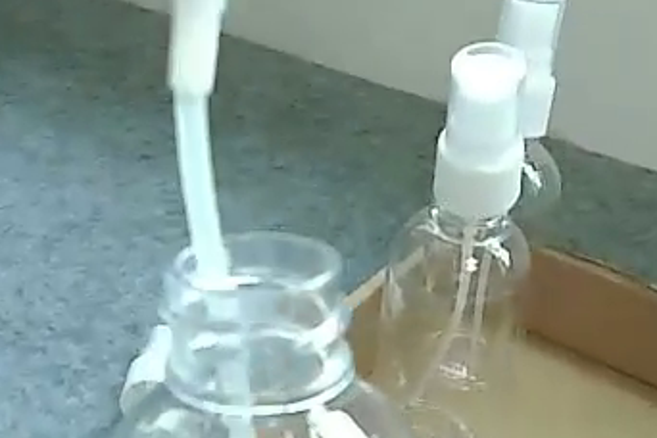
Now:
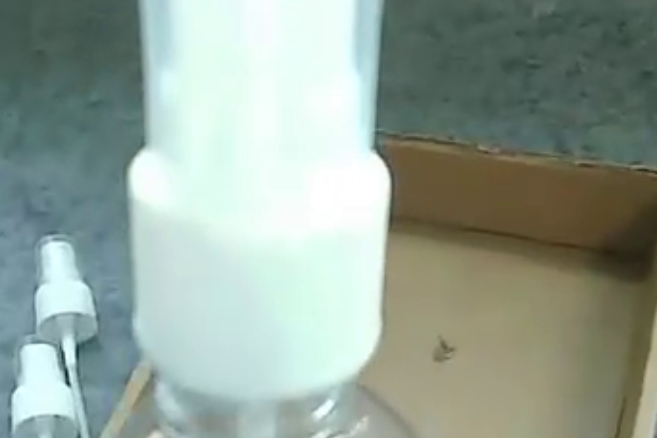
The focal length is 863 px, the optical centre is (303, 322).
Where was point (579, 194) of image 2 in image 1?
out of view
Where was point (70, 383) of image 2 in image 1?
hidden
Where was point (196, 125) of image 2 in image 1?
moved
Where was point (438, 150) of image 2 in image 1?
[610, 276]
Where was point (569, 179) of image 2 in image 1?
out of view
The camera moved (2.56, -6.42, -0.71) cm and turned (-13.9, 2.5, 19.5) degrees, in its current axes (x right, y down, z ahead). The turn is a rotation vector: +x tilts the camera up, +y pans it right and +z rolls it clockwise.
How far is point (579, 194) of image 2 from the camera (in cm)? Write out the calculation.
In image 1: out of view, so can't triangulate
Depth by eye ≈ 30.4 cm
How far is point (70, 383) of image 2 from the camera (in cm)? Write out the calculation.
In image 1: hidden, so can't triangulate
Depth by eye ≈ 31.8 cm
